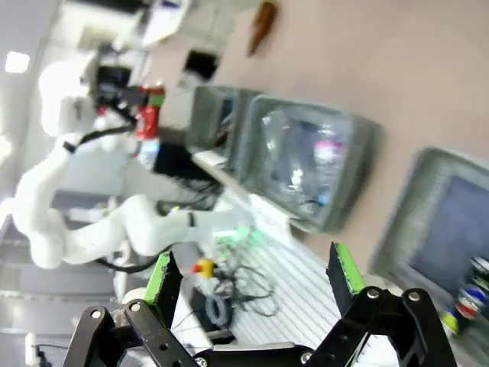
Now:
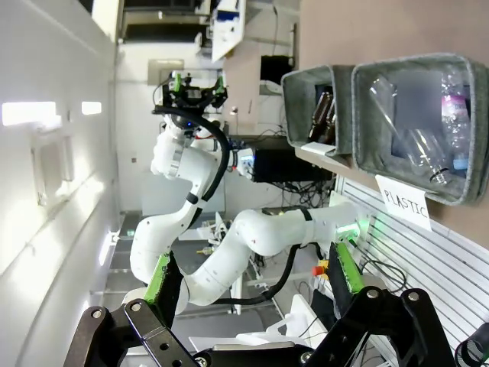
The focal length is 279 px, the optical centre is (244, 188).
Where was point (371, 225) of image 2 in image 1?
[249, 234]
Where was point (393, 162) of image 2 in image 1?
[271, 185]
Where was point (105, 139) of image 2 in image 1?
[22, 98]
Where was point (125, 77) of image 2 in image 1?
[58, 38]
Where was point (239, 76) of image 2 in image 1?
[163, 65]
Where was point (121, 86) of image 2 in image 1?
[51, 47]
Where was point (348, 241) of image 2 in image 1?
[225, 245]
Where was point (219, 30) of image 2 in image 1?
[158, 17]
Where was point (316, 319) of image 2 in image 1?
[191, 313]
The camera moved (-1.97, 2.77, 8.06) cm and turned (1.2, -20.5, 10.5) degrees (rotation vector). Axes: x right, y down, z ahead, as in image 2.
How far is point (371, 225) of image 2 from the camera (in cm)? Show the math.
Same point in image 1: (249, 234)
Lens distortion: too large to triangulate
Depth ≈ 82.6 cm
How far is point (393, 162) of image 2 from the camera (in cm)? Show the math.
Same point in image 1: (271, 185)
Lens distortion: too large to triangulate
Depth ≈ 54.1 cm
